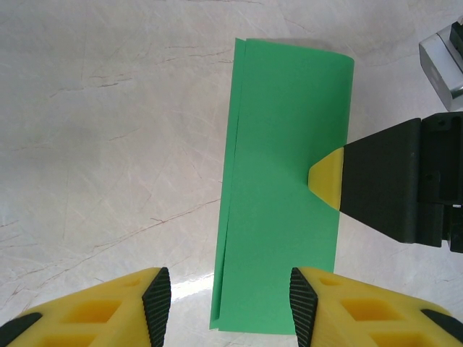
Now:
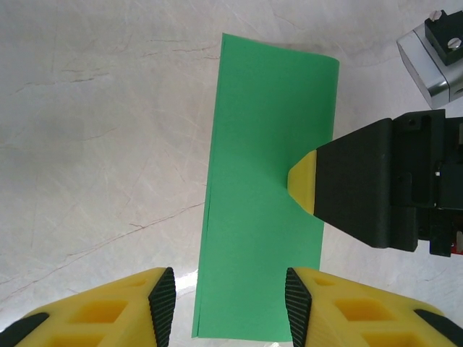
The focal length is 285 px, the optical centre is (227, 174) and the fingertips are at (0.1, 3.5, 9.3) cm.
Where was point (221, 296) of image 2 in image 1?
[237, 290]
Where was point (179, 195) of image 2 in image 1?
[196, 191]
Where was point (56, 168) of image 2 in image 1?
[85, 165]
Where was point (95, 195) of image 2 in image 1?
[119, 191]
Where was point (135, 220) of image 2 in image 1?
[156, 214]
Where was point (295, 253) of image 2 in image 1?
[314, 249]
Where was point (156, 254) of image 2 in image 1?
[175, 247]
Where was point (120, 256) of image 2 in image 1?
[142, 249]
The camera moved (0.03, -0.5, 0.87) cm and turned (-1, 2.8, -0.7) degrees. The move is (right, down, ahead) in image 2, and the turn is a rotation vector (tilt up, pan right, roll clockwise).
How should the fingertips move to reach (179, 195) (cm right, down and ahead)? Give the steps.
Match in image 1: (196, 191)
Lens distortion: small
Corrected for the turn = (196, 191) rotated by (1, -2.8, 0.7) degrees = (182, 186)
Disparity in y = 186 - 195 = -9 px, too small to triangulate
Depth by eye ≈ 16.6 cm
Right of the camera = (x - centre x) × depth / focal length = (179 - 227) × 16.6 / 285 = -2.8 cm
Down from the camera = (y - centre y) × depth / focal length = (195 - 174) × 16.6 / 285 = 1.2 cm
Offset = (right, down, depth) - fingertips = (-2.8, 1.2, 16.6) - (0.1, 3.5, 9.3) = (-2.9, -2.3, 7.3) cm
Between the fingers? no
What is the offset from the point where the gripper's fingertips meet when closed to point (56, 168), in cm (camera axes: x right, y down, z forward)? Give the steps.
Match in image 1: (85, 165)
Lens distortion: small
Corrected for the turn = (85, 165) rotated by (1, -2.8, 0.7) degrees = (67, 158)
Disparity in x = 67 - 56 = 11 px
Pixels from centre = 67 - 227 = -160 px
Depth = (focal length × move right - pixels from centre × move ahead) / disparity = (285 × 0.03 - (-160) × 0.87) / 11 = (8.55 - (-139.2)) / 11 = 147.75 / 11 = 13.4 cm
Right of the camera = (x - centre x) × depth / focal length = (56 - 227) × 13.4 / 285 = -8.0 cm
Down from the camera = (y - centre y) × depth / focal length = (168 - 174) × 13.4 / 285 = -0.3 cm
Offset = (right, down, depth) - fingertips = (-8.0, -0.3, 13.4) - (0.1, 3.5, 9.3) = (-8.1, -3.8, 4.1) cm
Between the fingers? no
